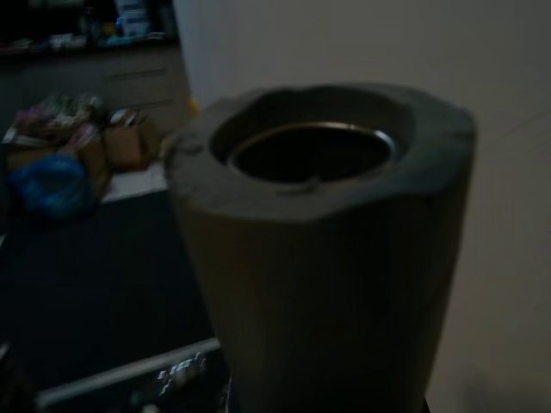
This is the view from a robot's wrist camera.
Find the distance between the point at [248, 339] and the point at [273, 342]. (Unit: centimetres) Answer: about 0.5 centimetres
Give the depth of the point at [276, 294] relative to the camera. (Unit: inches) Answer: about 2.3 inches
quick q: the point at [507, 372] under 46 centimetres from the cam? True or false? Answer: true
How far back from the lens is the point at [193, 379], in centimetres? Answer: about 88.0 centimetres
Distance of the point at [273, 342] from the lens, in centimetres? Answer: about 6.6 centimetres
